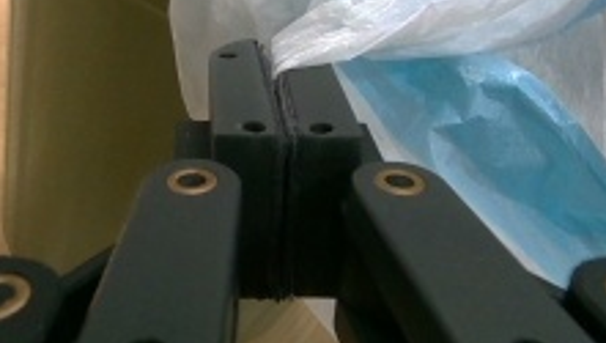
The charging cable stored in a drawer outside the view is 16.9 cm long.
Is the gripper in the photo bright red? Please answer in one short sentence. No, the gripper is black.
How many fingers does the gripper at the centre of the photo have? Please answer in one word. Two
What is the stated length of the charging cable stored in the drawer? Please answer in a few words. 16.9 cm
What is the depth value of the spot at pixel (x=83, y=56)? approx. 16.9 centimeters
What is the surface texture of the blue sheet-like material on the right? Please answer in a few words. Crinkled and slightly shiny
